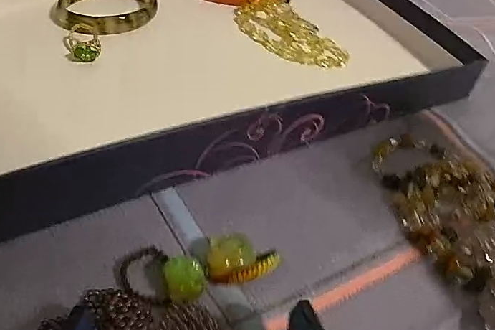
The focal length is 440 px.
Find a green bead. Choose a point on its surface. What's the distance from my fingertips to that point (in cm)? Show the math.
Where the fingertips would meet: pixel (187, 319), depth ≈ 13.1 cm
Green bead: pixel (185, 277), depth ≈ 13.7 cm
Ahead = object depth - fingertip depth = 13.7 - 13.1 = 0.6 cm
Right of the fingertips ≈ -0.1 cm
Down from the fingertips ≈ -1.2 cm
Straight-line distance = √(ahead² + right² + down²) = √(0.6² + (-0.1)² + (-1.2)²) = 1.3 cm
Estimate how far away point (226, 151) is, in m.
0.17
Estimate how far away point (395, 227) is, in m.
0.17
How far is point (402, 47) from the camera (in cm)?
27.2
